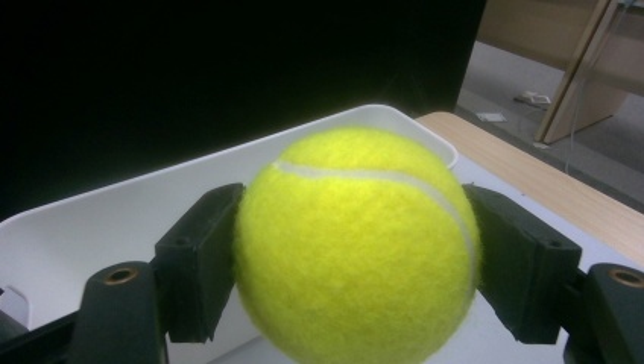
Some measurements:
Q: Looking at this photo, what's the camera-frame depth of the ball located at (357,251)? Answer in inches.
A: Its depth is about 2.3 inches.
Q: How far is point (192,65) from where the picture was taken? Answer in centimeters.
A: 103.3 centimeters.
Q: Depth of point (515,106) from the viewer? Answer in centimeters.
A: Roughly 186.2 centimeters from the viewpoint.
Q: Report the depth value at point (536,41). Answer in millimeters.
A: Roughly 1476 millimeters from the viewpoint.
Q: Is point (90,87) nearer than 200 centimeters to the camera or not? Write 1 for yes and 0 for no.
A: 1
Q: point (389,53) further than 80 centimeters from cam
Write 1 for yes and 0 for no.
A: 1
